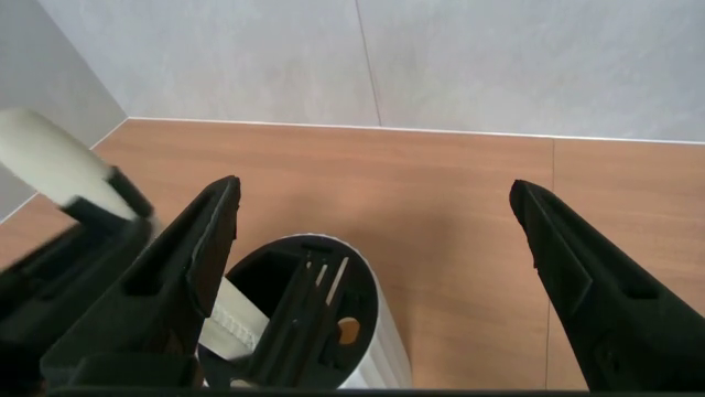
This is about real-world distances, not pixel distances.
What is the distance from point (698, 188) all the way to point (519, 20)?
347 mm

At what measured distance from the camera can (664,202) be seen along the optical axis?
504 mm

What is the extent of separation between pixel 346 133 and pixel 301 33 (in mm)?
212

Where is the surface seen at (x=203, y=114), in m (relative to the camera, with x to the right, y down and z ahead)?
(-0.376, -0.218, 0.912)

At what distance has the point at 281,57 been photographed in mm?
688

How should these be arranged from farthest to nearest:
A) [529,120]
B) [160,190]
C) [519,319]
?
1. [160,190]
2. [529,120]
3. [519,319]

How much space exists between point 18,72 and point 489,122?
1.014 m

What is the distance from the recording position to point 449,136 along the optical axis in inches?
25.98

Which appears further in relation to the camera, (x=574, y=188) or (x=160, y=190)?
(x=160, y=190)

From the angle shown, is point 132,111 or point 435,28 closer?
point 435,28

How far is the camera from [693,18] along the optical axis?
16.67 inches

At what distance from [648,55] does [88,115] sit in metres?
1.174

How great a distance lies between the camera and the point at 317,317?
0.882ft

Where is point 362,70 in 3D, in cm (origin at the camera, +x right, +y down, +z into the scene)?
(2.2, -23.2, 64.3)

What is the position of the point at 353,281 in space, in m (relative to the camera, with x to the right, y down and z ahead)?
(0.002, 0.066, 0.287)

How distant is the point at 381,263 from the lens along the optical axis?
0.541m

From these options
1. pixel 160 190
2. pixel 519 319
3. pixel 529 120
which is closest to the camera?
pixel 519 319

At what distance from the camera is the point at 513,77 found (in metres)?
0.552

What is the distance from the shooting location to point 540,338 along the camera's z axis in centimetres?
41.7

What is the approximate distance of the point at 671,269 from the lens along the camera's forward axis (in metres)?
0.443

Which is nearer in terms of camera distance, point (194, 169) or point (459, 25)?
point (459, 25)

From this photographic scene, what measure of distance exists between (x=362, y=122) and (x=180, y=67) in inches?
17.61

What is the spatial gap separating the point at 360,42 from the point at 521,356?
1.701ft
